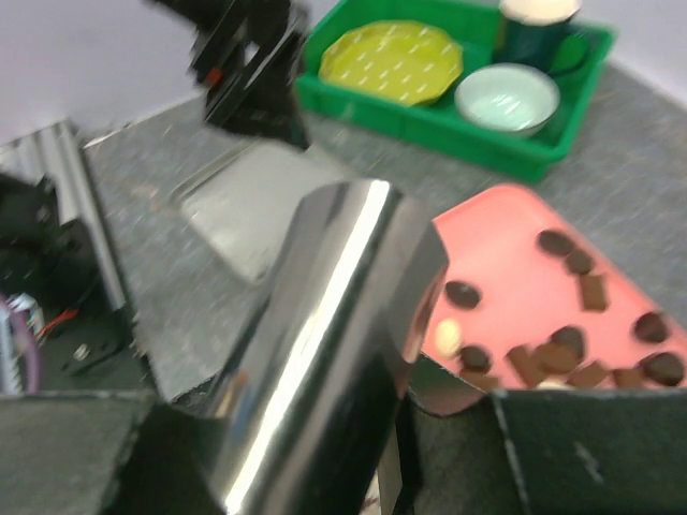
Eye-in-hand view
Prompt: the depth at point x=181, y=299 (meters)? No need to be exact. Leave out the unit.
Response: 0.45

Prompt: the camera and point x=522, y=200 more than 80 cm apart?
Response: Nope

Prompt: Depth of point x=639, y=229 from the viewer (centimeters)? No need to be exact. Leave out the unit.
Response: 44

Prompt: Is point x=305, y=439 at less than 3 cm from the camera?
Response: Nope

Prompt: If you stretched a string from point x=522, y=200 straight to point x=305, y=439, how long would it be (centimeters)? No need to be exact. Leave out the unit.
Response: 46

